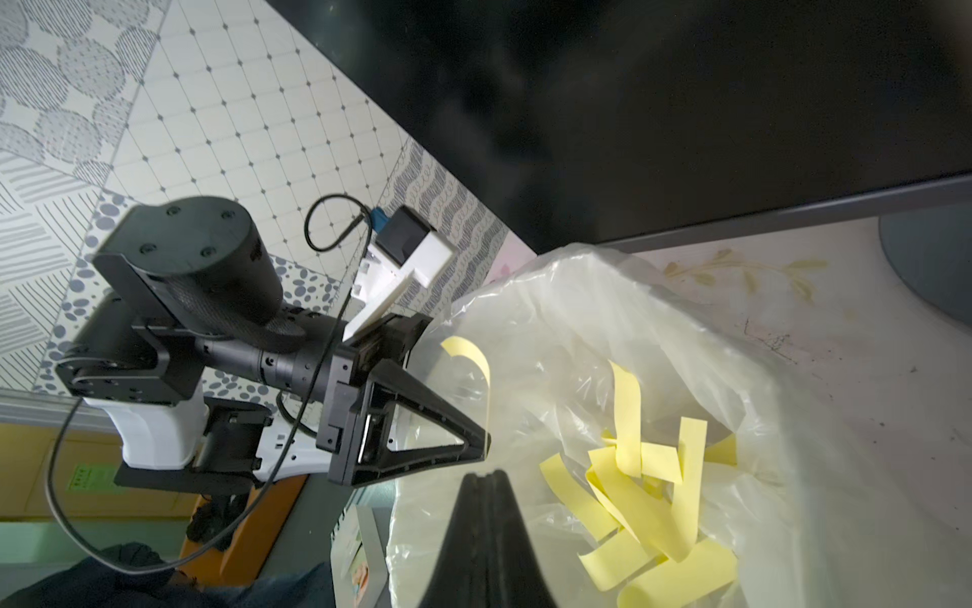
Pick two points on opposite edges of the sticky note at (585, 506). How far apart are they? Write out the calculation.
Physical size: about 6.5 cm
Edge pixels: (545, 460), (608, 533)
Size in pixels = sqrt((608 - 545)^2 + (533 - 460)^2) = 96 px
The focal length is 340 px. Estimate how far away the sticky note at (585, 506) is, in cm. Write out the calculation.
Depth = focal length * physical size / size in pixels = 340 * 6.5 / 96 = 23.0 cm
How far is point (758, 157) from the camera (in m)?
0.167
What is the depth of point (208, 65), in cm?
49.2
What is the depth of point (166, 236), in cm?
17.3
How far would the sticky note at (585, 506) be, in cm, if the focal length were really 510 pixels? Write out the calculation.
Depth = focal length * physical size / size in pixels = 510 * 6.5 / 96 = 34.5 cm
